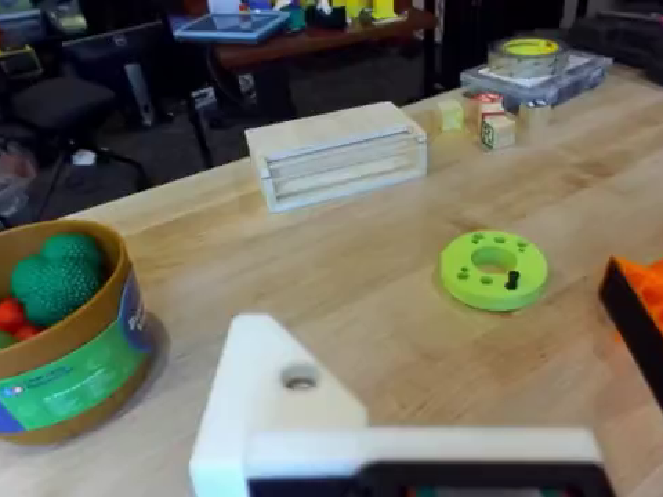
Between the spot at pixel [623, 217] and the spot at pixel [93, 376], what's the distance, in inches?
Around 18.5 inches, point to point.
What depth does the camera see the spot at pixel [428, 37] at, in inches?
I'd say 105.5 inches.
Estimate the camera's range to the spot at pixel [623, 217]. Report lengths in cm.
The spot at pixel [623, 217] sits about 47.0 centimetres away.
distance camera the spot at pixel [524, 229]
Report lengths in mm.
472 millimetres or so.
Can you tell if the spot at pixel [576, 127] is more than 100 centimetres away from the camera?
Nope.
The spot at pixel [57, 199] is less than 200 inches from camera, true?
Yep.
